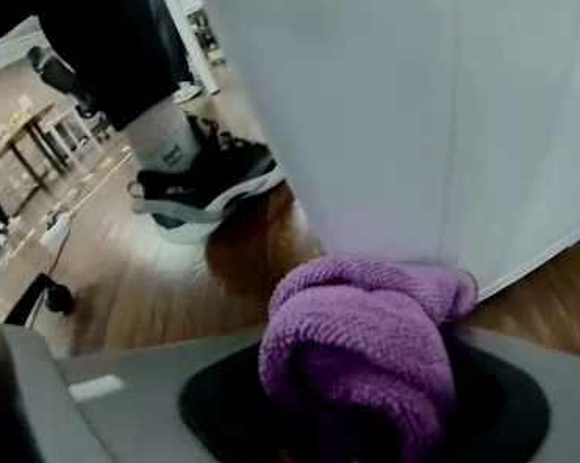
Q1. distance from camera to the spot at pixel (x=268, y=357)? Give it in cm. Format: JSON
A1. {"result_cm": 6.9}

Q2. which of the spot at pixel (x=394, y=380) and the spot at pixel (x=302, y=293) does the camera see from farther away
Format: JSON
A2. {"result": "spot at pixel (x=302, y=293)"}

Q3. Let me know the depth of the spot at pixel (x=338, y=271). Give it in cm. Format: JSON
A3. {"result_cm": 8.0}

Q4. The spot at pixel (x=268, y=357) from the spot at pixel (x=529, y=351), distance? Give it in cm. Format: JSON
A4. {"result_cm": 8.6}

